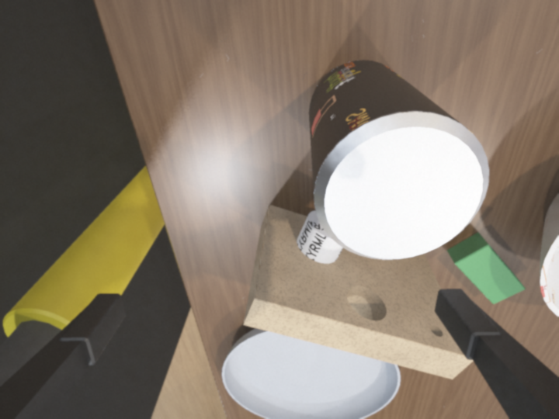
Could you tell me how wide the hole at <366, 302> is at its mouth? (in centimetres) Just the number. 2.8
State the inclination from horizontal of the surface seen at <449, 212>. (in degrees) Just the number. 0
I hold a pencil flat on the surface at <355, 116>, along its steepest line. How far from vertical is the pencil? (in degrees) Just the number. 0
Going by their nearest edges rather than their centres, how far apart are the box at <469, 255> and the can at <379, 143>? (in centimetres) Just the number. 11.8
